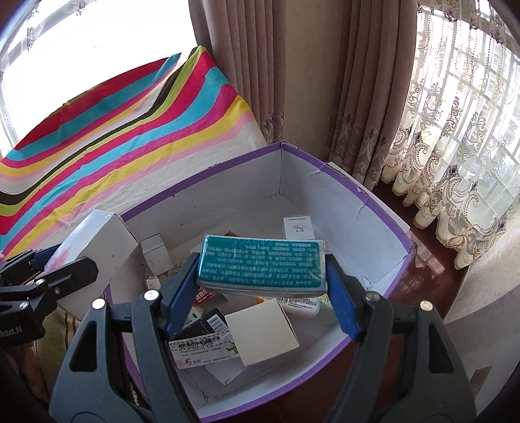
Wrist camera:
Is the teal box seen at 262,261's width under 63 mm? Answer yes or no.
yes
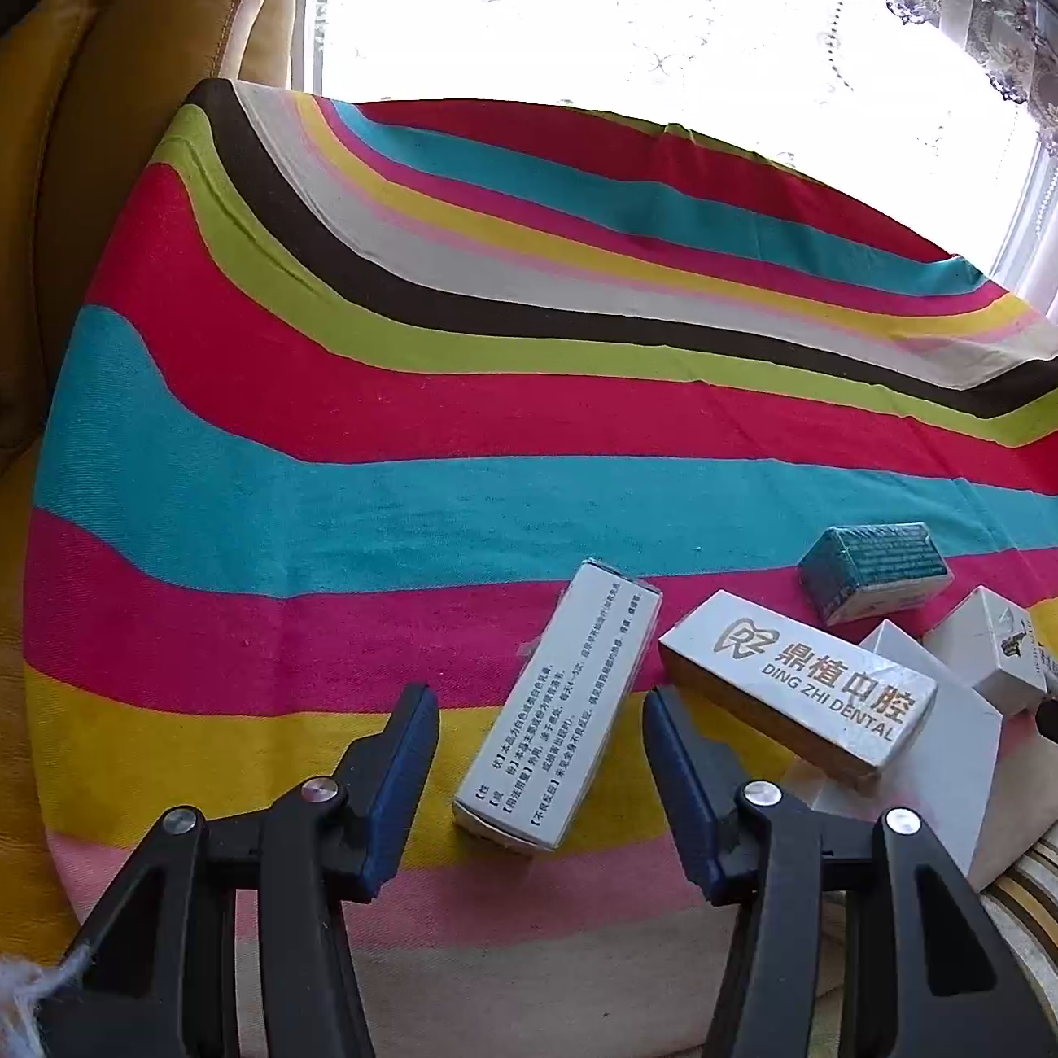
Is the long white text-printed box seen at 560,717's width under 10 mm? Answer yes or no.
no
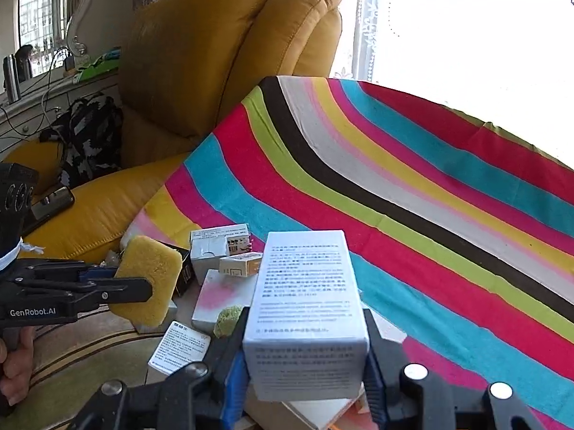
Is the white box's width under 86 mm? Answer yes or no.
yes
